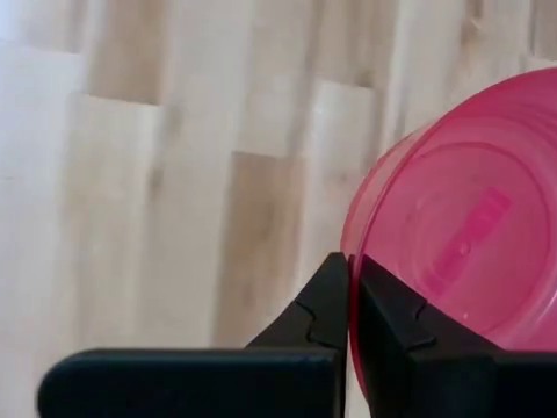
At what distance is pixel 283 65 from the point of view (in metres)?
0.224

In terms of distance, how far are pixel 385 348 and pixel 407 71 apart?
0.207m

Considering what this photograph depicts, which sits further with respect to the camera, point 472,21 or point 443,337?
point 472,21

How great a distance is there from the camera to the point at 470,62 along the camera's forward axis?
0.233 meters

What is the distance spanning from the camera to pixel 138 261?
0.219 m

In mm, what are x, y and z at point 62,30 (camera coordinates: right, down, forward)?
(-117, -97, 215)

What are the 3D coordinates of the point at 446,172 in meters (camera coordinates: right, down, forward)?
(0.059, -0.013, 0.126)

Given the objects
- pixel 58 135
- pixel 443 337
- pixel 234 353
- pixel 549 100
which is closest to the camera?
pixel 234 353

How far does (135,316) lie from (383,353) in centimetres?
18.2

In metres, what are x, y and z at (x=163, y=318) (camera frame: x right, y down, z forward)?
(-0.065, 0.063, 0.220)

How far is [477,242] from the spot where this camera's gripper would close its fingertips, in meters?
0.058

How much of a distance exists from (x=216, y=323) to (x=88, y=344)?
0.070 m

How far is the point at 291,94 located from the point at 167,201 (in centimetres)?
9.5

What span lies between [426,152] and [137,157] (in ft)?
0.524

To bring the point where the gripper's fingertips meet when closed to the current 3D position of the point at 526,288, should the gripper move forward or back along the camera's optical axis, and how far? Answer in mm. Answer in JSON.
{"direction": "forward", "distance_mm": 26}

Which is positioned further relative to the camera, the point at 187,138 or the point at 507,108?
the point at 187,138

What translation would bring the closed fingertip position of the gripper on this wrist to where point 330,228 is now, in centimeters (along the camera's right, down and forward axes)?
(1.1, -0.9, 11.9)

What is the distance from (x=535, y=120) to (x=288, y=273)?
0.151 meters

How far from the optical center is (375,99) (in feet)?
0.749

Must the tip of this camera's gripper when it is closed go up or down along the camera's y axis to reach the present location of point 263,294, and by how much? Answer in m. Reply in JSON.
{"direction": "down", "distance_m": 0.030}

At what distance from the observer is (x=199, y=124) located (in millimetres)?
221

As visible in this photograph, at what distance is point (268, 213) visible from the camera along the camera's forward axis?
22.4 centimetres

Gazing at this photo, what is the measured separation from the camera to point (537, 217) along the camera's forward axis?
131 mm

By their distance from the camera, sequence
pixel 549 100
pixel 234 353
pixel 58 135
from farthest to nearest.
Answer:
pixel 58 135
pixel 549 100
pixel 234 353

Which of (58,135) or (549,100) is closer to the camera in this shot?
(549,100)

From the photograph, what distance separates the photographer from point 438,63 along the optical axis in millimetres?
231

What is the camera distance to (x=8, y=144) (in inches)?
8.41
